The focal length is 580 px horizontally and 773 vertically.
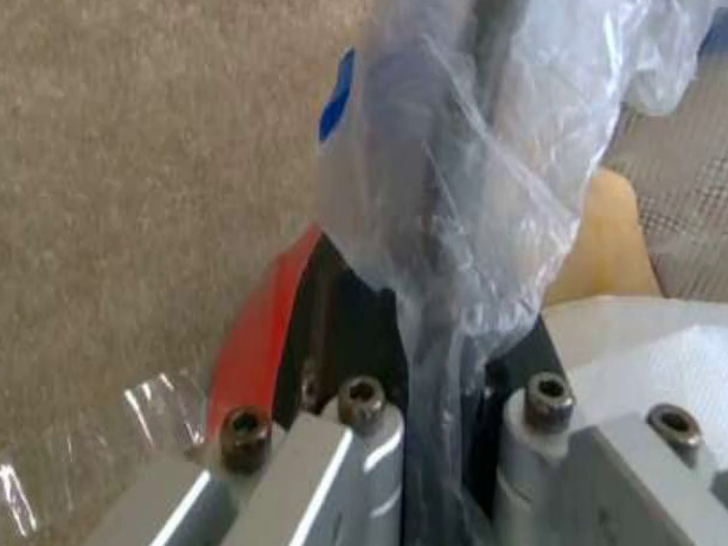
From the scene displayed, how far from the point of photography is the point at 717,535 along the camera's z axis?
0.212ft

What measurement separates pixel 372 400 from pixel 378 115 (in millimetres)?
40

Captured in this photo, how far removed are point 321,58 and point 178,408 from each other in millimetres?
223

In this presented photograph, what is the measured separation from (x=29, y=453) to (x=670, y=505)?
1.309 ft

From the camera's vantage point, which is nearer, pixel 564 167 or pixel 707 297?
pixel 564 167

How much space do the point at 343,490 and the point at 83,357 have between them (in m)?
0.36

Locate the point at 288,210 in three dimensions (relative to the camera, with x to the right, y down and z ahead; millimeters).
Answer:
(-56, -35, 431)

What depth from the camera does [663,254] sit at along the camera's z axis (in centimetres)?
22.7

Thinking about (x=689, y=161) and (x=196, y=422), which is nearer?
(x=689, y=161)

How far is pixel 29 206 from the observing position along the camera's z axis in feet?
1.26

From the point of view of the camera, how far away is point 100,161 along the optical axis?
400mm

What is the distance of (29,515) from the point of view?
367 mm

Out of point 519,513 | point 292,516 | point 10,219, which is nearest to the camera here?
point 292,516

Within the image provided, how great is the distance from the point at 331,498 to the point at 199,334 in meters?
0.35

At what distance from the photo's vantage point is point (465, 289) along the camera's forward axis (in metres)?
0.10

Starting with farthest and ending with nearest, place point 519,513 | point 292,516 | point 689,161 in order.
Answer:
1. point 689,161
2. point 519,513
3. point 292,516

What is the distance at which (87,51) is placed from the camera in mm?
405

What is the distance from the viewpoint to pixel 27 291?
0.38 meters

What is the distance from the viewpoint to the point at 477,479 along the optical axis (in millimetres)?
102

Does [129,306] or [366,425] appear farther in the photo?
[129,306]

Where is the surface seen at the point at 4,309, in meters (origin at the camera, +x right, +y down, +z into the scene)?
(-0.234, 0.018, 0.375)

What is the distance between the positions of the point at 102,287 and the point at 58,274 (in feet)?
0.09

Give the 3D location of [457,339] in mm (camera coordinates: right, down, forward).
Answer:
(16, 8, 98)
